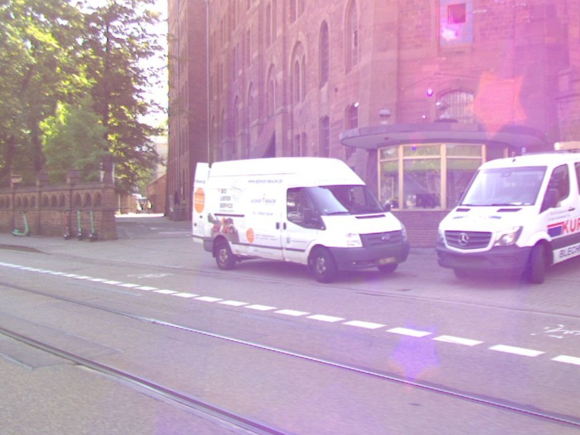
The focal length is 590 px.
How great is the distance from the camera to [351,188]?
1256 cm

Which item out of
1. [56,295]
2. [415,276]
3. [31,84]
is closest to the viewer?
[56,295]

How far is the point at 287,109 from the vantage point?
29.9 metres

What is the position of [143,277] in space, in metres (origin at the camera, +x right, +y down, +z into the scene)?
(-3.15, 1.28, 13.83)

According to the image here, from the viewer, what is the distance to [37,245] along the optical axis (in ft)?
82.7

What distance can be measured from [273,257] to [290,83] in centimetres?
1795

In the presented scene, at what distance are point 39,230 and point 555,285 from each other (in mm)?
25784

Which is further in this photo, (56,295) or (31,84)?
(31,84)

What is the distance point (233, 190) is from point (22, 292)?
15.4 feet

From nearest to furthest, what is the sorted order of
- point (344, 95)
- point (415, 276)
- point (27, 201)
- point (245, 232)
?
point (415, 276) → point (245, 232) → point (344, 95) → point (27, 201)

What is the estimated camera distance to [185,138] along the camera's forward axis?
185 ft

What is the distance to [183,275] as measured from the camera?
47.1 feet

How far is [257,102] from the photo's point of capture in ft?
114

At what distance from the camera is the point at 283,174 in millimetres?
12749

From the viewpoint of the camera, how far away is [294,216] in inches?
504

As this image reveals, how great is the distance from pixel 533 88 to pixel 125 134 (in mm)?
32049

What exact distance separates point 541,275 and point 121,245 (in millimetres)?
17468

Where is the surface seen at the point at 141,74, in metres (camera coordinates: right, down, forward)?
(-10.26, -9.82, 44.02)

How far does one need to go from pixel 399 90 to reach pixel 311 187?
7891 millimetres

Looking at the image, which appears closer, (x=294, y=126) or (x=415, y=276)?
(x=415, y=276)

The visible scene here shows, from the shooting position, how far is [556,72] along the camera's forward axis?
16.2 meters

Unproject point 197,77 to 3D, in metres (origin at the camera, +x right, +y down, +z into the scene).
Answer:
(-8.04, -12.01, 54.34)
